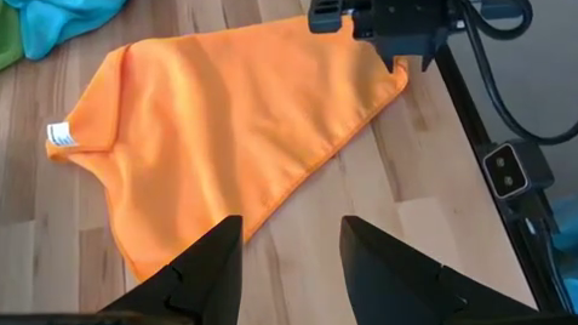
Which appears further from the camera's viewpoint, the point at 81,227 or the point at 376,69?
the point at 376,69

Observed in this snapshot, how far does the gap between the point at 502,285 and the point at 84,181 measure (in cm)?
41.2

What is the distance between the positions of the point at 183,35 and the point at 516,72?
144.2cm

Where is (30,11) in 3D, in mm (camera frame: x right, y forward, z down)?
(-297, 430, -174)

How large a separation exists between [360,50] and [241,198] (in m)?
0.22

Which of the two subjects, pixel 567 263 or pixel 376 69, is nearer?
pixel 567 263

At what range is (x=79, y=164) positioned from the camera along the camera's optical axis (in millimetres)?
394

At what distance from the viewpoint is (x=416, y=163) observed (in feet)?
1.33

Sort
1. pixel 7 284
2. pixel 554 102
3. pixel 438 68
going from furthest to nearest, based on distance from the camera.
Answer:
pixel 554 102 > pixel 438 68 > pixel 7 284

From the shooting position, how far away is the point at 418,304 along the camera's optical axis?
0.07m

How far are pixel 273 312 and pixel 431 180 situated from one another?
0.20 metres

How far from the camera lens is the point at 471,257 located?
1.218ft

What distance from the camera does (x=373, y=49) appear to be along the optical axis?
17.99 inches

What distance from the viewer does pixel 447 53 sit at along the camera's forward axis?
1.510 feet

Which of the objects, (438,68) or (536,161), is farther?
(438,68)

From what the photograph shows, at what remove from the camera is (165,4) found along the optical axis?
481 millimetres

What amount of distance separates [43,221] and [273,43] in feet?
1.02

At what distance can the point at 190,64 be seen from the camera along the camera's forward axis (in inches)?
17.25

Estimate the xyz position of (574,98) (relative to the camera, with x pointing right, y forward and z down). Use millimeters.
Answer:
(1025, 1474, -228)

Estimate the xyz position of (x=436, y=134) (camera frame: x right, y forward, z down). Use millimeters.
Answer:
(153, 420, -30)

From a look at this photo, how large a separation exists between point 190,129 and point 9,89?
22.3 cm

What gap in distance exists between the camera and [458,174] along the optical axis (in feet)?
1.32

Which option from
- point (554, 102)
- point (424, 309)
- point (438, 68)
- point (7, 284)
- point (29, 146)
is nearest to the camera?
point (424, 309)
